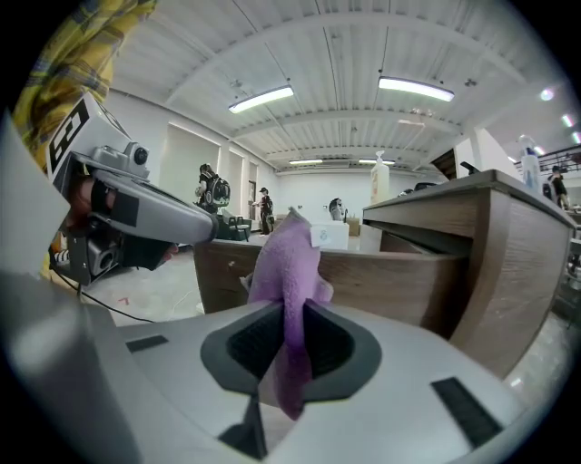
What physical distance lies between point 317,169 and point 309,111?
9.668ft

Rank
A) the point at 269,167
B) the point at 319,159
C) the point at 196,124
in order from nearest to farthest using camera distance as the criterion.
the point at 196,124 → the point at 319,159 → the point at 269,167

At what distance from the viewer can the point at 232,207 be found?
4193mm

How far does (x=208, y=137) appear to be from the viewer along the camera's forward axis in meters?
2.663

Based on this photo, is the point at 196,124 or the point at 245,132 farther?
the point at 245,132

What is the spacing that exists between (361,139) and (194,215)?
452.5 cm

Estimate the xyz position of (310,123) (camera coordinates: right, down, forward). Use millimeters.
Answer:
(401, -2634, 2815)

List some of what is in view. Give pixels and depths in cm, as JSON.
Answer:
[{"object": "purple cloth", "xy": [287, 258], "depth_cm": 10.7}]

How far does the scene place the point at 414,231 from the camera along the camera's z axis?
0.770 ft

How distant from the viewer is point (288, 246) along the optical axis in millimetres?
109

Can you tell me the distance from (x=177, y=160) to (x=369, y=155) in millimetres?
5443

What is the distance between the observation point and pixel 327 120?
7.722 ft

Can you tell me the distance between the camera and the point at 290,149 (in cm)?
431.4

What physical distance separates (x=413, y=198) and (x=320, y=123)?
3.628m

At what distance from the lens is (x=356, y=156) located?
4.296 meters

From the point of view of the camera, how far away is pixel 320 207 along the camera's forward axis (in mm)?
5641

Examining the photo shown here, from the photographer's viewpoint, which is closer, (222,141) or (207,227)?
(207,227)

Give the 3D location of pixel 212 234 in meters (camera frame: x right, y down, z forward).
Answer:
(-0.064, 0.002, 0.098)
